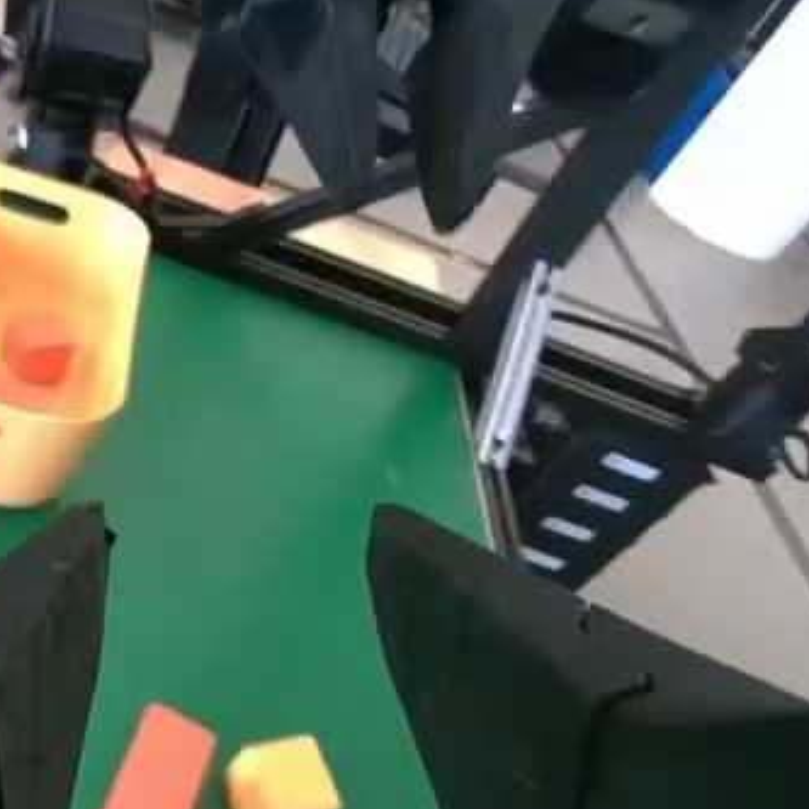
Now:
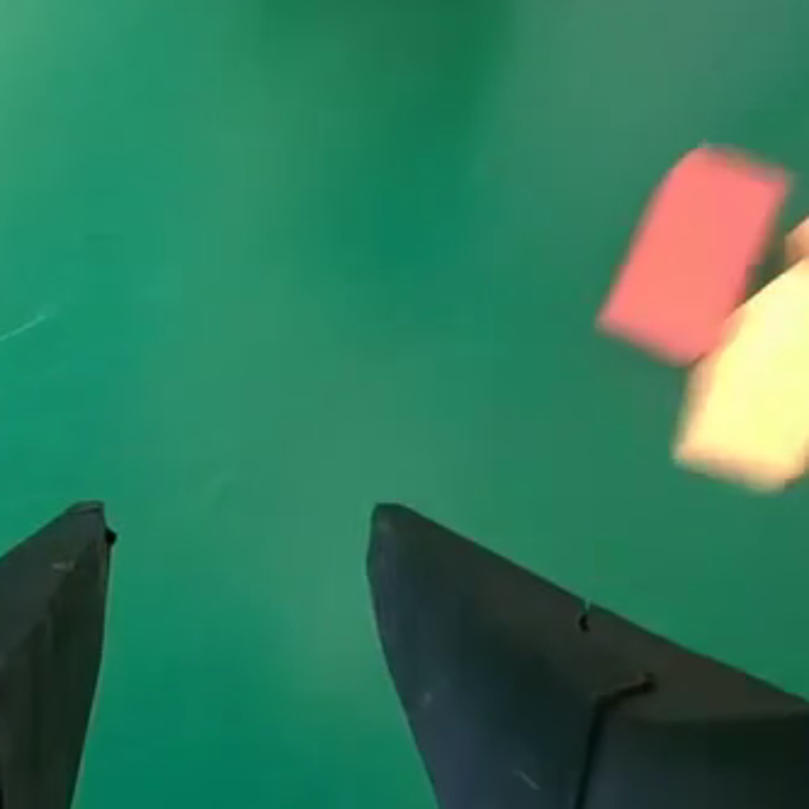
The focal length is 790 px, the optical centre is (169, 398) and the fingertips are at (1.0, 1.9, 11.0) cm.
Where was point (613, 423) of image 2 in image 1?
out of view
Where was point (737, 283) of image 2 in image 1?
[190, 804]
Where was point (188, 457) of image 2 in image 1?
out of view
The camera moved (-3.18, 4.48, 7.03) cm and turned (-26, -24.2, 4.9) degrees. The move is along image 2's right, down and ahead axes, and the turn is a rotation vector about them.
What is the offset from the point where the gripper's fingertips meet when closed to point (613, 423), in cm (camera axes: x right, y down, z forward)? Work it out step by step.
In image 1: out of view, so can't triangulate
Depth by eye ≈ 23.3 cm
Right of the camera = (x - centre x) · depth / focal length = (613 - 169) · 23.3 / 790 = 13.1 cm
Down from the camera = (y - centre y) · depth / focal length = (423 - 398) · 23.3 / 790 = 0.7 cm
From the fingertips = (right, down, depth) - fingertips = (13.1, 0.7, 23.3) - (1.0, 1.9, 11.0) = (12.1, -1.2, 12.3) cm
Between the fingers? no
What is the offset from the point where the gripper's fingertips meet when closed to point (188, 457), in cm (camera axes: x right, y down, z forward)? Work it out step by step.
In image 1: out of view, so can't triangulate
Depth by eye ≈ 23.7 cm
Right of the camera = (x - centre x) · depth / focal length = (188 - 169) · 23.7 / 790 = 0.6 cm
Down from the camera = (y - centre y) · depth / focal length = (457 - 398) · 23.7 / 790 = 1.8 cm
From the fingertips = (right, down, depth) - fingertips = (0.6, 1.8, 23.7) - (1.0, 1.9, 11.0) = (-0.4, -0.1, 12.7) cm
Between the fingers? no
